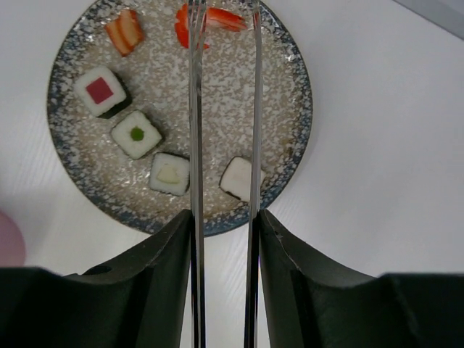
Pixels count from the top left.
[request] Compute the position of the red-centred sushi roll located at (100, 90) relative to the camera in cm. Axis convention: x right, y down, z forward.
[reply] [-13.1, -8.6, 28.0]
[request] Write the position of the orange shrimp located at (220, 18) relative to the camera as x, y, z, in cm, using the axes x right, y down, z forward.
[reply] [-1.2, -16.3, 29.1]
